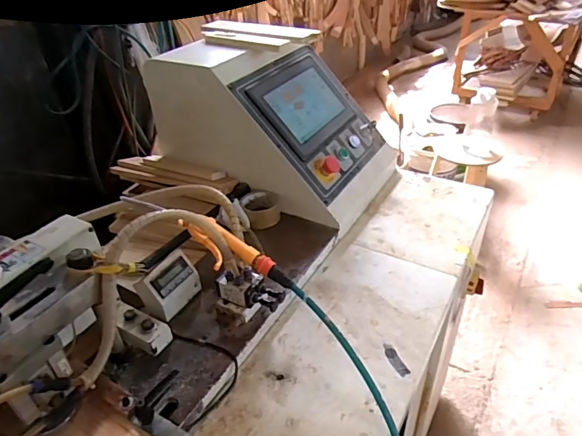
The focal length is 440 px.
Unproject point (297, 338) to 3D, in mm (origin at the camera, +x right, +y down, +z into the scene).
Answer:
(11, 196, 719)

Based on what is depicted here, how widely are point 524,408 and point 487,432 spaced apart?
15.7 centimetres

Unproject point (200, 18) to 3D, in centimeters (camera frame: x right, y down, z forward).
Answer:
(-41.7, -92.2, 204.5)

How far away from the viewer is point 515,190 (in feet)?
7.919

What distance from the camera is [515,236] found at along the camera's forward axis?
209.3cm

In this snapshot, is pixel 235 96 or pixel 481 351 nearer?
pixel 235 96

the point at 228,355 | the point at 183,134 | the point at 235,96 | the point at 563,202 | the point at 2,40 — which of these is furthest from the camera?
the point at 563,202

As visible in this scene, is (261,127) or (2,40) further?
(2,40)

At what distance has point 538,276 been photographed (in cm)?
186.0

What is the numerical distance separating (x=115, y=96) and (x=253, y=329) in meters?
1.138

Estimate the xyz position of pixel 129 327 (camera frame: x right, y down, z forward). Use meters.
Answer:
(-0.248, 0.169, 0.681)

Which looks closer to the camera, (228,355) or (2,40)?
(228,355)

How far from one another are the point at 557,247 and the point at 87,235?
205.2 centimetres

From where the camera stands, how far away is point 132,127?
1587 mm

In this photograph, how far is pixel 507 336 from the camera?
1.630 metres

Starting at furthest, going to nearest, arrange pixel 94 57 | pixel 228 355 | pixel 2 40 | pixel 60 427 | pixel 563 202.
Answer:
pixel 563 202 > pixel 2 40 > pixel 94 57 > pixel 228 355 > pixel 60 427

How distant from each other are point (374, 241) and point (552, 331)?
1143 mm

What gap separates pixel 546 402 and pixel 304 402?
116.7cm

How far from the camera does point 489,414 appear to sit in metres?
1.398

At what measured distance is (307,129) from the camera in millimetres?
956

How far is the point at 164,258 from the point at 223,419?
27.4 centimetres

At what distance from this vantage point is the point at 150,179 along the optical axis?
1028 millimetres

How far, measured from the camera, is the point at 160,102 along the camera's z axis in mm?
977
